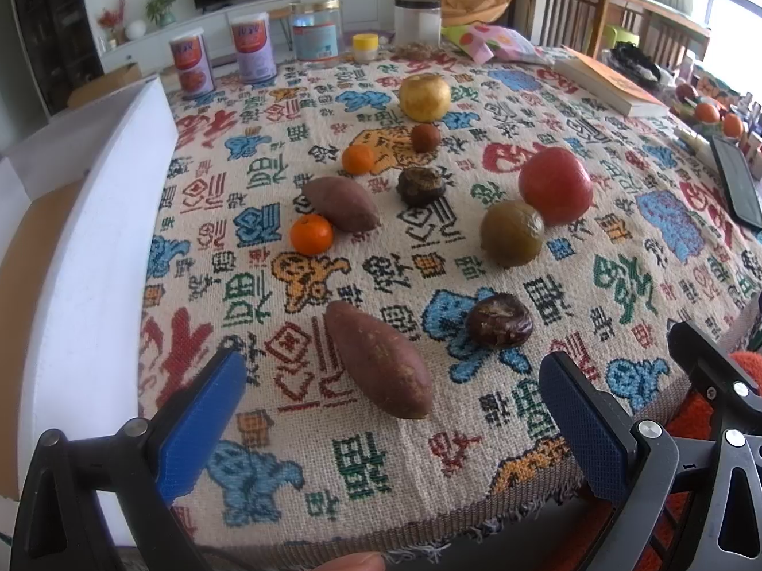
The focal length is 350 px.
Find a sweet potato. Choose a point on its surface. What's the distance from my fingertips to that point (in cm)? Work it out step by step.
Where the fingertips would meet: at (389, 342), depth ~ 13.1 cm
Sweet potato: at (378, 368), depth ~ 17.7 cm
Forward = object depth - fingertip depth = 17.7 - 13.1 = 4.6 cm
Right of the fingertips ~ -0.6 cm
Down from the fingertips ~ 2.6 cm
Straight-line distance = sqrt(forward**2 + right**2 + down**2) = sqrt(4.6**2 + (-0.6)**2 + 2.6**2) = 5.3 cm
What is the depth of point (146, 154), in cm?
30.0
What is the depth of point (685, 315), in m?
0.224
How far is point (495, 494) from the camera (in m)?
0.158
